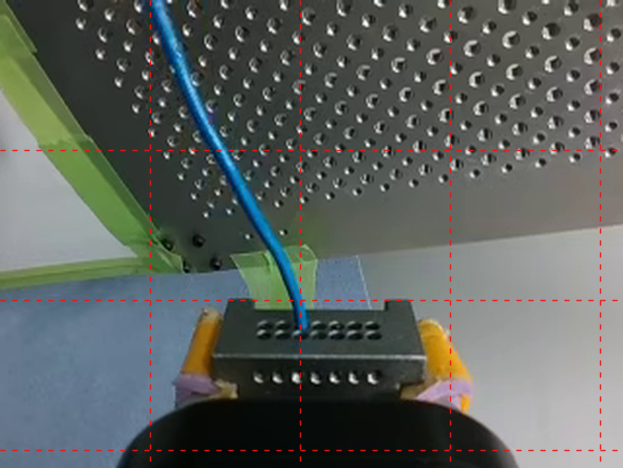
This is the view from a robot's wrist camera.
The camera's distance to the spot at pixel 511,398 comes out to 71cm.
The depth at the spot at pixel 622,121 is 34cm.
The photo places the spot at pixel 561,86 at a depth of 33cm.
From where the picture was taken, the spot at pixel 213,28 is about 33cm away.
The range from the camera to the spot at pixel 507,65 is 32cm.
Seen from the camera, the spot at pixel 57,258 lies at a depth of 51cm.
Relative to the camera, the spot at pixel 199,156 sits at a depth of 40cm.
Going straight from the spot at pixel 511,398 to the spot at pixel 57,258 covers 53cm.
